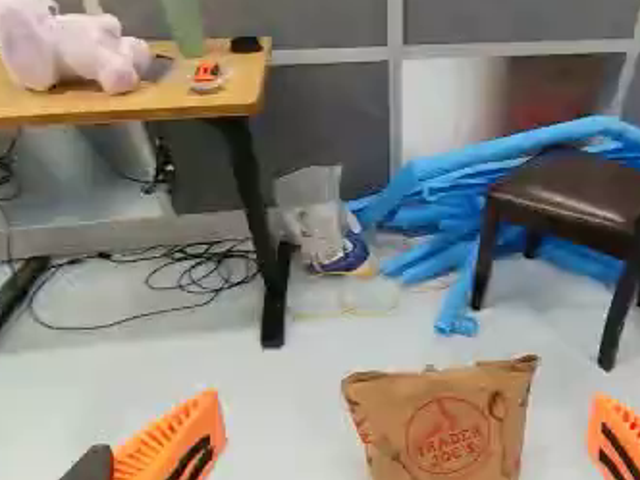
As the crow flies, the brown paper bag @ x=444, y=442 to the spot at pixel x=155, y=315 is one hundred eight centimetres.
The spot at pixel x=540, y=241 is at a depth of one hundred sixty-one centimetres.
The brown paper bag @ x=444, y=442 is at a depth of eighty-nine centimetres.
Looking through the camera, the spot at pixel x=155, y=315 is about one hundred sixty-one centimetres away.
